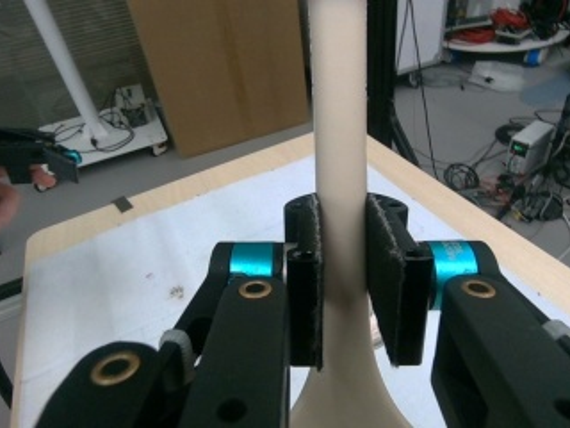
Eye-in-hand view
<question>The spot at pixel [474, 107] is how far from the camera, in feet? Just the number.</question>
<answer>6.9</answer>
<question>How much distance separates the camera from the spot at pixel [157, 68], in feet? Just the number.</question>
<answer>5.7</answer>
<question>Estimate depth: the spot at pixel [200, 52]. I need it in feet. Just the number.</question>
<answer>5.7</answer>
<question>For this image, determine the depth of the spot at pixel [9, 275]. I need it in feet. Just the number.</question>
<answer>4.8</answer>
